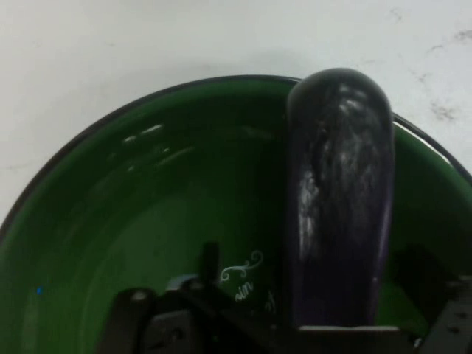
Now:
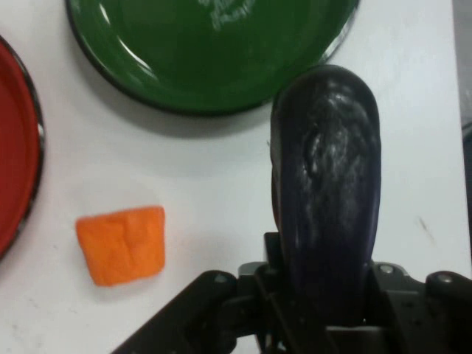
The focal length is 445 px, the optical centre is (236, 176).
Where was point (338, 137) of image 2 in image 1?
moved
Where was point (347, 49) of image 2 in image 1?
out of view
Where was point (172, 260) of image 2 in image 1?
out of view
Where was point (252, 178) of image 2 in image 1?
out of view
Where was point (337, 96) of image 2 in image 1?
moved
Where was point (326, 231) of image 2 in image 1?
moved
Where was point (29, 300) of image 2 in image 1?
out of view
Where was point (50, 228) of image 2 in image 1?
out of view
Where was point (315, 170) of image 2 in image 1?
moved
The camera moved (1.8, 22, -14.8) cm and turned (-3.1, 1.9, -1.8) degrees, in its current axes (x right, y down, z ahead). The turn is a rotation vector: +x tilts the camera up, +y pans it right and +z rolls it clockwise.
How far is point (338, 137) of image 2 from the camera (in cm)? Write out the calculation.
Same point in image 1: it moved, so can't triangulate
Depth by eye ~ 13.0 cm
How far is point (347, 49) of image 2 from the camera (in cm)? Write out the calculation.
Same point in image 1: out of view, so can't triangulate
Depth by eye ~ 33.7 cm
